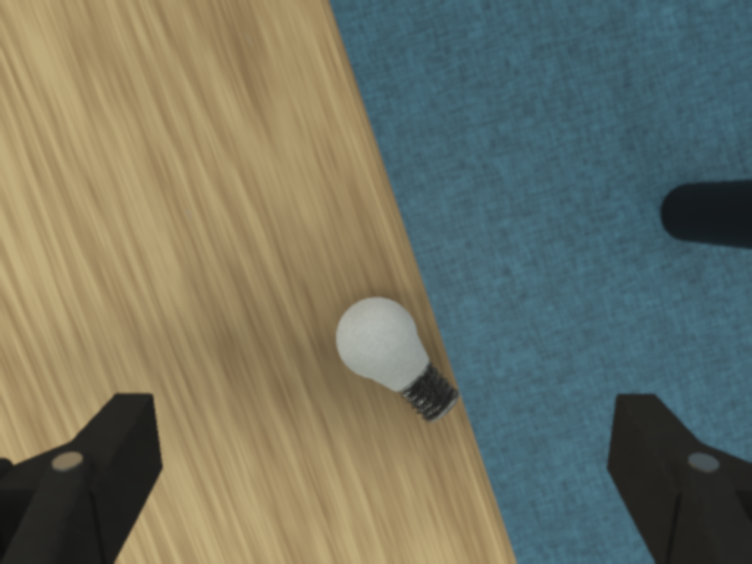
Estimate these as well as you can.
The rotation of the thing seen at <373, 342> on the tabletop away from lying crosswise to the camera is 47°.
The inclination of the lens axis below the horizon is 83°.
